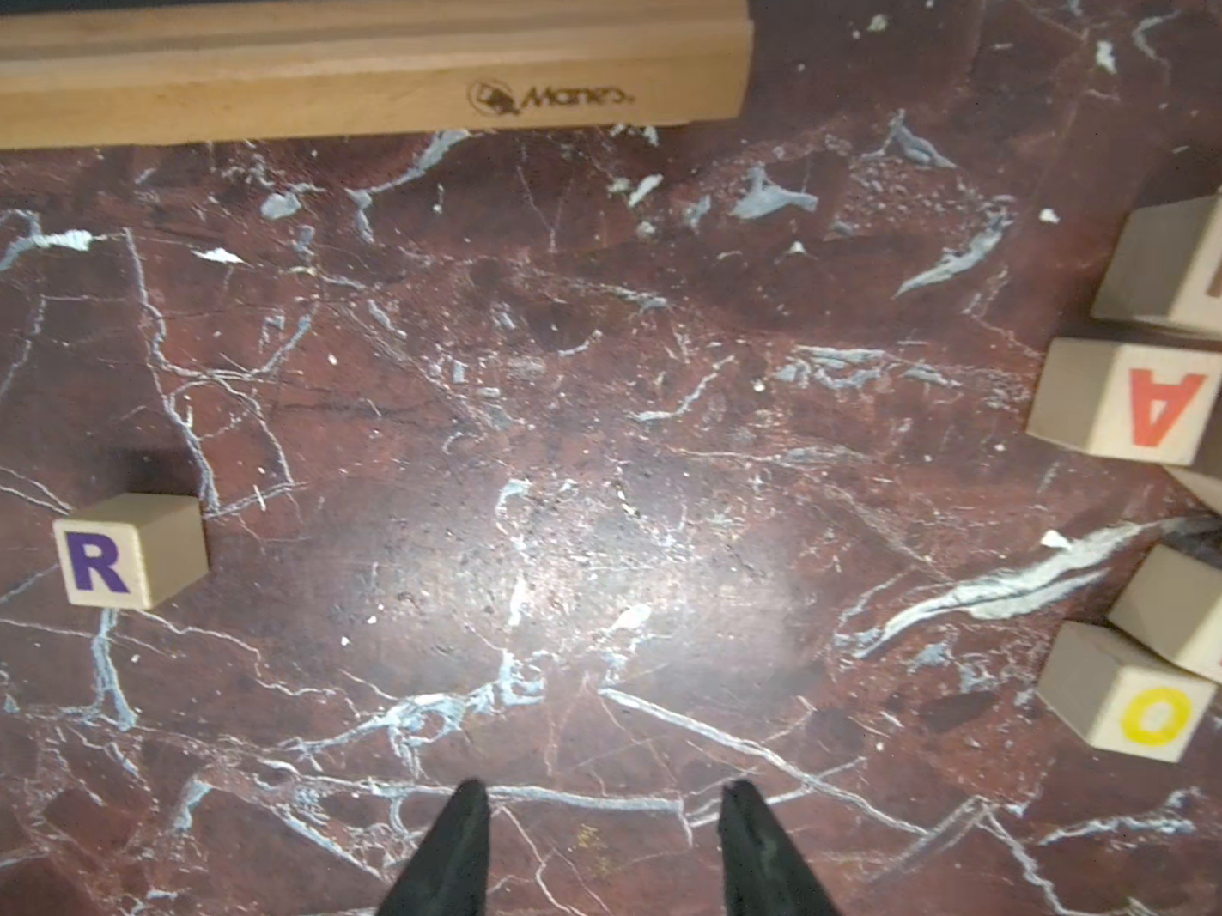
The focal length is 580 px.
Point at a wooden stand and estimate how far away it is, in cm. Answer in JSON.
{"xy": [635, 51], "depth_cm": 12.1}
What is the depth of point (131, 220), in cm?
19.4
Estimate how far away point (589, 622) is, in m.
0.222
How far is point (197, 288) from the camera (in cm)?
19.9
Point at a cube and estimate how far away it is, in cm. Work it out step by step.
Pixel: (126, 544)
Edges: (122, 495), (141, 608)
Span in the image = √((141 − 122)² + (608 − 495)²) = 115 px
Physical span ≈ 3.9 cm
Depth = focal length × physical span ÷ span in the image = 580 × 3.9 ÷ 115 = 19.7 cm
